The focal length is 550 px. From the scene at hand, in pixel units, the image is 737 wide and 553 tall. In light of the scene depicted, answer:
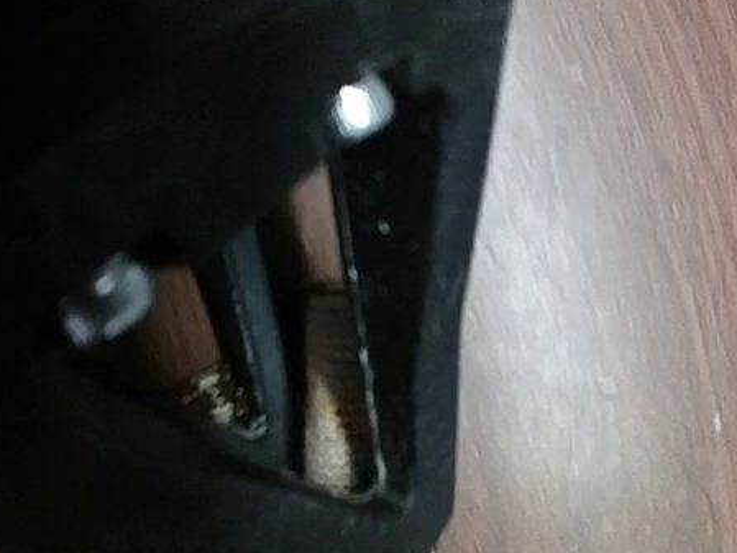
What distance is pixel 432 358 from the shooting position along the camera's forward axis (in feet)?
0.213

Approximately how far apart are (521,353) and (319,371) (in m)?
0.039

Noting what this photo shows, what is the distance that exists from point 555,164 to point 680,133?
3.3cm

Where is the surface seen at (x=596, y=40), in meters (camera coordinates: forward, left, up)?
(0.104, -0.048, 0.051)

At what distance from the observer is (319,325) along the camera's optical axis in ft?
0.310

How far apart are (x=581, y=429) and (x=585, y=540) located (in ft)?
0.089

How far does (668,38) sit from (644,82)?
0.050 ft

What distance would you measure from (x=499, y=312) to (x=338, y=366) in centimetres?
3.3

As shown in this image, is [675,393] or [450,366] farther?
[675,393]

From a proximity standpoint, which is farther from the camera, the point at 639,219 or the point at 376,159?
the point at 639,219

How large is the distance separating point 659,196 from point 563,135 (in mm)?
25

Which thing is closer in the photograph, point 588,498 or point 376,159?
point 376,159

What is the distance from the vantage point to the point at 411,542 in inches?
2.94

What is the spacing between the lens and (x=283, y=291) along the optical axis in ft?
0.307

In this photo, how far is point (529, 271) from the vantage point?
10.4 centimetres

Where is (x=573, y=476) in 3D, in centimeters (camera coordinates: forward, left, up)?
(10.5, -4.3, -4.2)

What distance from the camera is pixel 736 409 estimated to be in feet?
0.356

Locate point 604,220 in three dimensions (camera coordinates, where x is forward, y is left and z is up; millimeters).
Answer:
(105, -48, 12)

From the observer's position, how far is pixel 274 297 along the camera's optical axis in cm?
9.2

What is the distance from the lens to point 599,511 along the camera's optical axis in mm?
106

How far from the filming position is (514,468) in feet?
0.341
